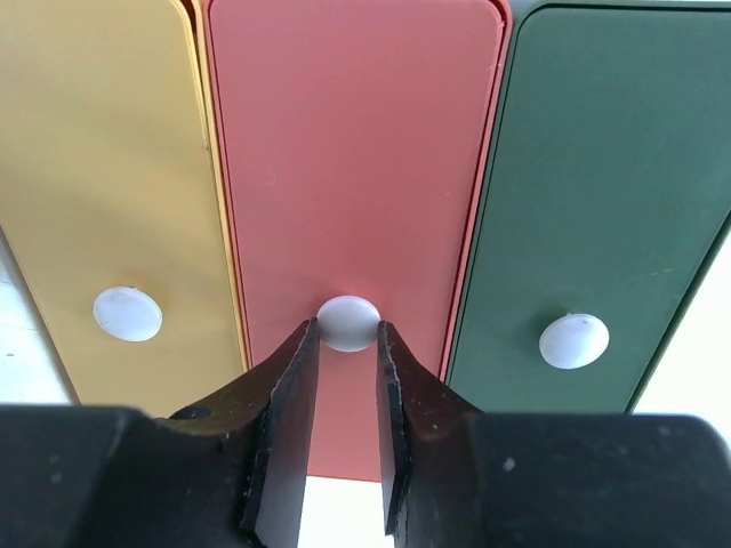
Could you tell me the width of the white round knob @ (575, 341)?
The white round knob @ (575, 341): about 0.8 in.
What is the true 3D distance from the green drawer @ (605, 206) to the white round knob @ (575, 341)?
Roughly 1.8 in in a straight line.
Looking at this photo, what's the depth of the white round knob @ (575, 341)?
Close to 5.7 in.
